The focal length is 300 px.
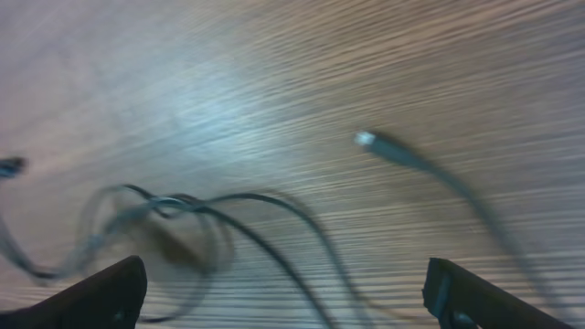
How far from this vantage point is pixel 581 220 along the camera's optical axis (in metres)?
0.147

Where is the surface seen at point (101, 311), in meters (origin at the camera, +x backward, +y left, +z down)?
(-0.073, 0.047, 0.037)

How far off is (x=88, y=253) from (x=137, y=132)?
147mm

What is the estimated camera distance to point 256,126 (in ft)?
0.666

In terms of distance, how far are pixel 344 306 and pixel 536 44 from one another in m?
0.186

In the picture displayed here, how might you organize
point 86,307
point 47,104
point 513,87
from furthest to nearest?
point 47,104 > point 513,87 > point 86,307

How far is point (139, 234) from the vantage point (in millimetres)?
263

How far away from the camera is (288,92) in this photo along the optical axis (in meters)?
0.191

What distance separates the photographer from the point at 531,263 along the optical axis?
15.8 centimetres

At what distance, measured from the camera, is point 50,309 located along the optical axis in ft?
0.198

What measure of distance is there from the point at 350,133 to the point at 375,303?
0.113 metres

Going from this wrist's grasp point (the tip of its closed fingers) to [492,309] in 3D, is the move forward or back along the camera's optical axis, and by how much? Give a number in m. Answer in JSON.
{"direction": "back", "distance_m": 0.027}

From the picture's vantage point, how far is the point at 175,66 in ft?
0.715

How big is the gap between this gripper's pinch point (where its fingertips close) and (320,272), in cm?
11.9

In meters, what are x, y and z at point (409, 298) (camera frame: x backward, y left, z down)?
(-0.185, -0.076, 0.085)

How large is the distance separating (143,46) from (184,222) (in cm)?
14.2

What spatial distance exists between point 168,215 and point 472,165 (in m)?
0.221

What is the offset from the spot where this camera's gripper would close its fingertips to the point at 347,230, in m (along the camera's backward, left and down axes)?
(-0.097, -0.038, 0.009)

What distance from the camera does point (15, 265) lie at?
0.346m

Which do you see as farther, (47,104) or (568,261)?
(47,104)

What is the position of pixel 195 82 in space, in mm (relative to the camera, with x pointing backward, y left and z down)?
(-215, 68, -59)

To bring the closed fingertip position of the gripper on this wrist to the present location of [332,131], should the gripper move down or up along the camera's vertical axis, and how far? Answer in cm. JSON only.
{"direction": "up", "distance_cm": 5.5}

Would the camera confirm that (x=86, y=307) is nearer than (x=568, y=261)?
Yes

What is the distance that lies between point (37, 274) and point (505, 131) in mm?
461

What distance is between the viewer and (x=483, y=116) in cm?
15.4

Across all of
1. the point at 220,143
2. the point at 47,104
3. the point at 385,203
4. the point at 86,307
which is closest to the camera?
the point at 86,307
